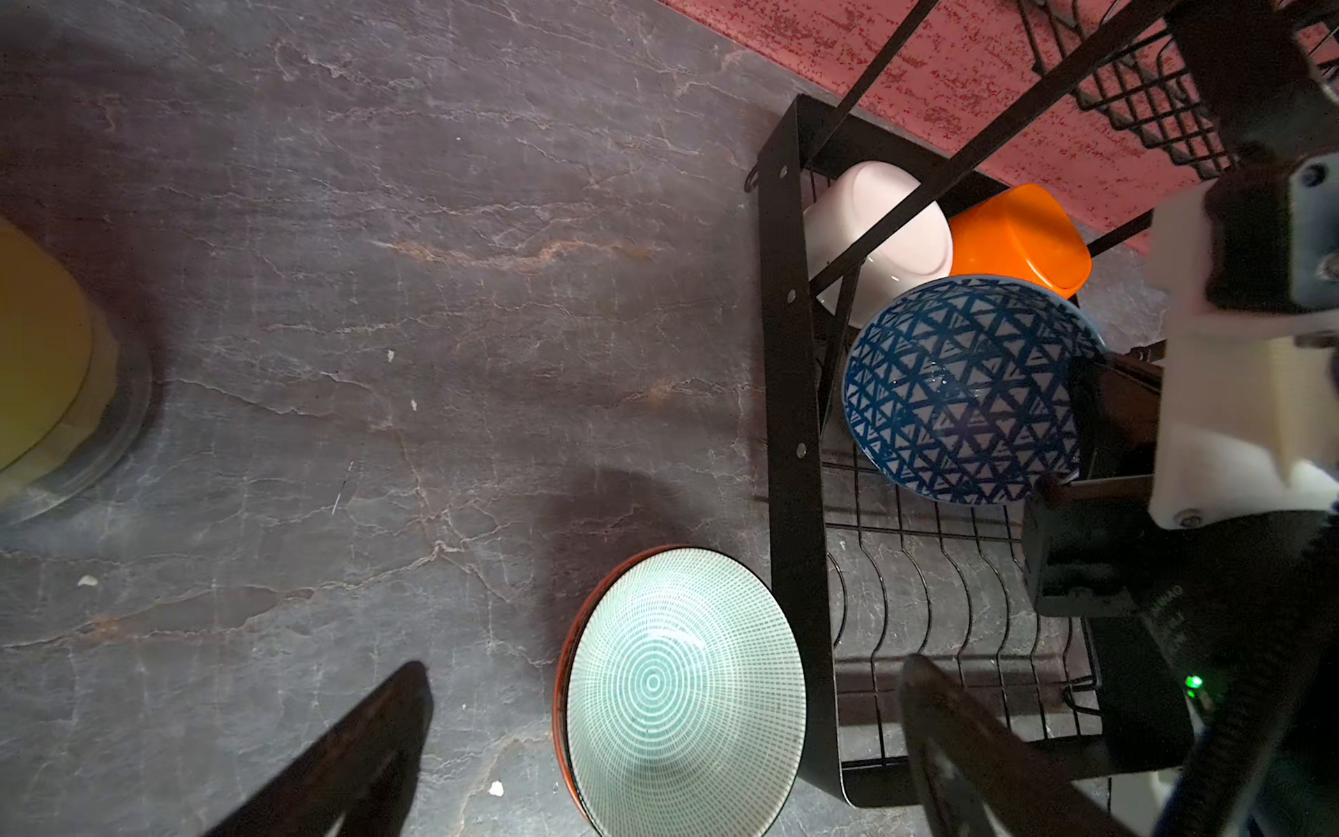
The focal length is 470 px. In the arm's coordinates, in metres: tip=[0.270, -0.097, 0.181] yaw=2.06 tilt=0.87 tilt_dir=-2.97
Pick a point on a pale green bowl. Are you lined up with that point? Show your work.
Pale green bowl: pixel (685, 687)
Going straight down, the gripper lands at: (562, 642)
Error right in the image ≈ 0.070 m
Error up in the image ≈ -0.025 m
Image right, in the arm's axes = (cos(yaw), sin(yaw)) = (cos(2.06), sin(2.06)) = (-0.470, 0.883)
Image up, in the arm's axes = (-sin(yaw), cos(yaw)) = (-0.883, -0.470)
Move = error right × image right + error up × image up = 0.070 × (-0.470, 0.883) + (-0.025) × (-0.883, -0.470) = (-0.011, 0.074) m
Target = tip + move = (0.270, -0.097) + (-0.011, 0.074) = (0.259, -0.023) m
Distance to move = √((-0.011)² + 0.074²) = 0.075 m
Lined up (within 0.02 m)? 0.075 ≥ 0.02, so no
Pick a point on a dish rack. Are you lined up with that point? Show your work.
Dish rack: pixel (881, 556)
Going straight down, the gripper lands at: (562, 642)
Error right in the image ≈ 0.229 m
Error up in the image ≈ 0.041 m
Image right, in the arm's axes = (cos(yaw), sin(yaw)) = (cos(2.06), sin(2.06)) = (-0.470, 0.883)
Image up, in the arm's axes = (-sin(yaw), cos(yaw)) = (-0.883, -0.470)
Move = error right × image right + error up × image up = 0.229 × (-0.470, 0.883) + 0.041 × (-0.883, -0.470) = (-0.144, 0.183) m
Target = tip + move = (0.270, -0.097) + (-0.144, 0.183) = (0.126, 0.086) m
Distance to move = √((-0.144)² + 0.183²) = 0.233 m
Lined up (within 0.02 m)? 0.233 ≥ 0.02, so no
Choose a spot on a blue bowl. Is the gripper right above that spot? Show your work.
Blue bowl: pixel (955, 381)
Going straight down, the gripper lands at: (562, 642)
Error right in the image ≈ 0.195 m
Error up in the image ≈ 0.118 m
Image right, in the arm's axes = (cos(yaw), sin(yaw)) = (cos(2.06), sin(2.06)) = (-0.470, 0.883)
Image up, in the arm's axes = (-sin(yaw), cos(yaw)) = (-0.883, -0.470)
Move = error right × image right + error up × image up = 0.195 × (-0.470, 0.883) + 0.118 × (-0.883, -0.470) = (-0.196, 0.117) m
Target = tip + move = (0.270, -0.097) + (-0.196, 0.117) = (0.074, 0.020) m
Distance to move = √((-0.196)² + 0.117²) = 0.228 m
Lined up (within 0.02 m)? 0.228 ≥ 0.02, so no
